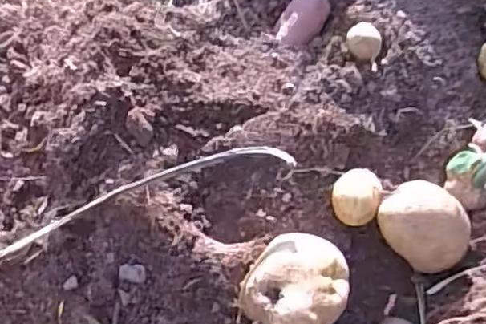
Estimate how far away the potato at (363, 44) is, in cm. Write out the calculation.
Opposite edges: (364, 22), (364, 61)
Real span ≈ 3.3 cm
Span in the image = 61 - 22 = 39 px
Focal length ≈ 600 px
Distance from the camera = focal length × real span / span in the image = 600 × 3.3 / 39 = 50.8 cm
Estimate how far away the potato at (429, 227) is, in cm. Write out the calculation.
Opposite edges: (392, 191), (461, 260)
Real span ≈ 7.5 cm
Span in the image = √((461 - 392)² + (260 - 191)²) = 98 px
Distance from the camera = focal length × real span / span in the image = 600 × 7.5 / 98 = 45.9 cm
